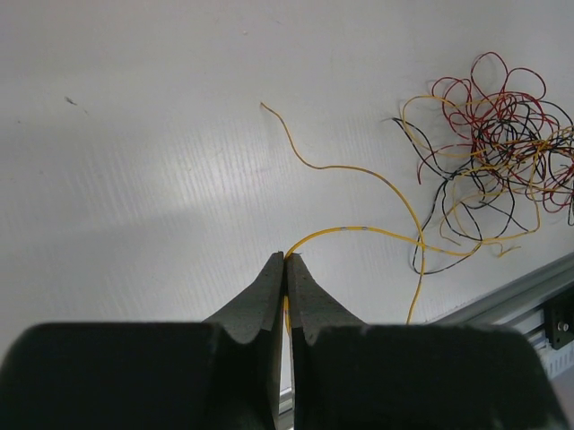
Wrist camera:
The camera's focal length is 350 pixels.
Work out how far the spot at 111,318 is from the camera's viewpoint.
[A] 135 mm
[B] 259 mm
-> B
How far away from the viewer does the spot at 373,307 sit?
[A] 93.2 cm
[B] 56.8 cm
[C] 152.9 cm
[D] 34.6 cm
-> D
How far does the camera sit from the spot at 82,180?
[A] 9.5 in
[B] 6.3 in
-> A
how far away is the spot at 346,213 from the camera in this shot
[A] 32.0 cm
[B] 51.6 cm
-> A
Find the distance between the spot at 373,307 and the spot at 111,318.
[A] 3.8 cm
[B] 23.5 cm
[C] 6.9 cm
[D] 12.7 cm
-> B
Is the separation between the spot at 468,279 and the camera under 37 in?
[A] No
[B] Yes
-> B
